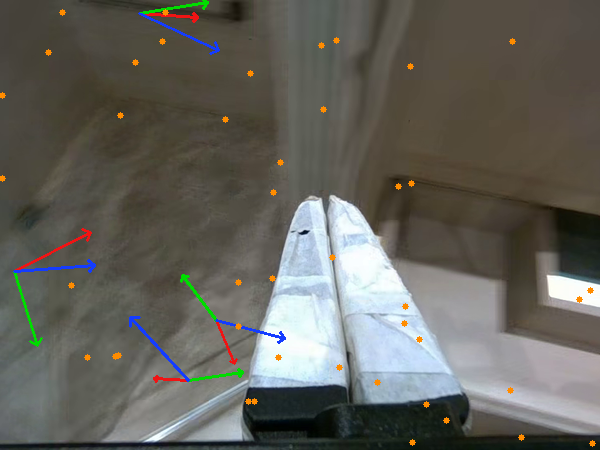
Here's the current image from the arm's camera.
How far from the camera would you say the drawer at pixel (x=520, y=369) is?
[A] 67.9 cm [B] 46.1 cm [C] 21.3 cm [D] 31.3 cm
A
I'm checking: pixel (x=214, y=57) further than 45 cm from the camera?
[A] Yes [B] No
A
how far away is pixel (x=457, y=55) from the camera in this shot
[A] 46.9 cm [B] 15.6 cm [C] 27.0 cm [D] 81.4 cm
A
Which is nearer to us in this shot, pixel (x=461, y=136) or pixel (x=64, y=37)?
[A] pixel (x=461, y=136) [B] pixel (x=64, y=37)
A
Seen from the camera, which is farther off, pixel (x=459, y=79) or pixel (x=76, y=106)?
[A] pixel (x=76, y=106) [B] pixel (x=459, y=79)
A
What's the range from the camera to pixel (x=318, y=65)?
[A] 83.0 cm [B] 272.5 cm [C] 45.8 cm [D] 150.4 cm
C
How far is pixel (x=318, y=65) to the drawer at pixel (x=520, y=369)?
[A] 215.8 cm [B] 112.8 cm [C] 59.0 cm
C
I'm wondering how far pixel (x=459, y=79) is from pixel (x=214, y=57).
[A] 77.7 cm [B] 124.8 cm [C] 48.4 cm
A
